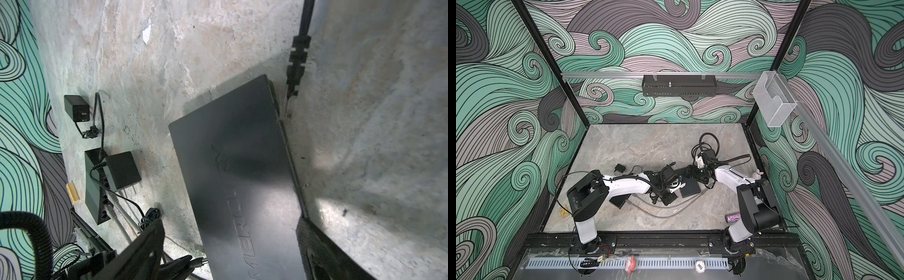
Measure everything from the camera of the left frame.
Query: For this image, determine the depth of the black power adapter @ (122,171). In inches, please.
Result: 9.5
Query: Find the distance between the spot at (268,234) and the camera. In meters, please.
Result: 0.114
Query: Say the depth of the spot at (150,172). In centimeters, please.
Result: 23.3
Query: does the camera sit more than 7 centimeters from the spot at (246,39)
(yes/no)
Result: Yes.
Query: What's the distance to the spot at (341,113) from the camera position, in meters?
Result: 0.097
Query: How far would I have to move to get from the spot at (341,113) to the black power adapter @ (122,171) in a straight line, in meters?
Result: 0.281
